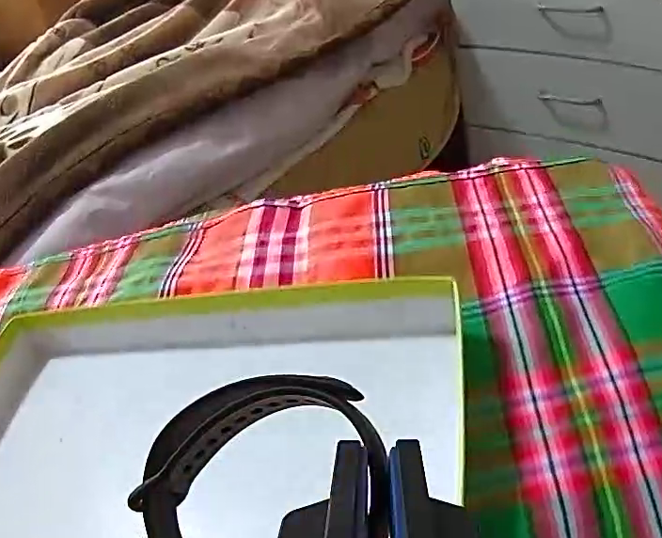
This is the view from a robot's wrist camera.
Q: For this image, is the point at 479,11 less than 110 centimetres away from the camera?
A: Yes
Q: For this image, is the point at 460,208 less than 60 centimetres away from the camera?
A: Yes
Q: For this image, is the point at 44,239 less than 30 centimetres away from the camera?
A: No
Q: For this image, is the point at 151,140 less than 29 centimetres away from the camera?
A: No
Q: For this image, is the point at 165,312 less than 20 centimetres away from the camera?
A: No
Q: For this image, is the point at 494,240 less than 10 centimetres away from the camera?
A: No
